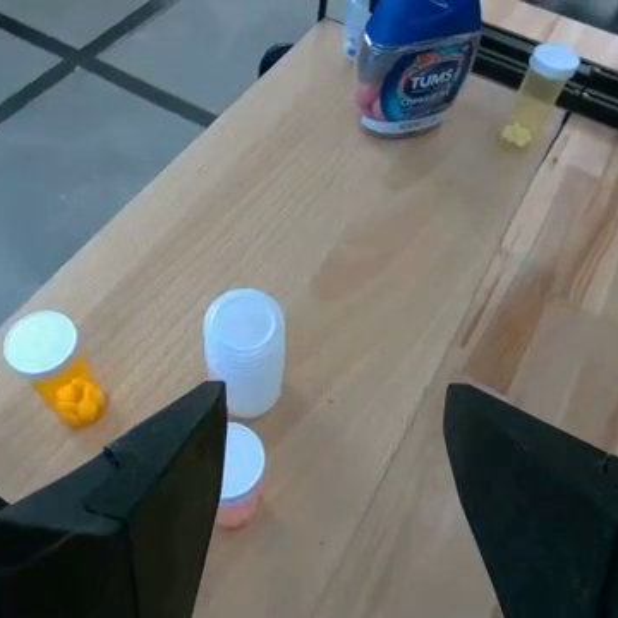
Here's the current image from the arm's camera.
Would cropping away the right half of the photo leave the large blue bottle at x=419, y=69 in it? No.
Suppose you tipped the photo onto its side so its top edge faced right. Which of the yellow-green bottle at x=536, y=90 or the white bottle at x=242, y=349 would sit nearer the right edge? The yellow-green bottle.
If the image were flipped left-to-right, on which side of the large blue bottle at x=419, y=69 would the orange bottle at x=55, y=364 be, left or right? Right.
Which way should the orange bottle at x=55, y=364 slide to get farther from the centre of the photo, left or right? Left.
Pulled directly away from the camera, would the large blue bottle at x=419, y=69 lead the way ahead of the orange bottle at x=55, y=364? Yes.
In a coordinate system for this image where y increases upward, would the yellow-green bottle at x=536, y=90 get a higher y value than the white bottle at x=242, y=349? Yes.
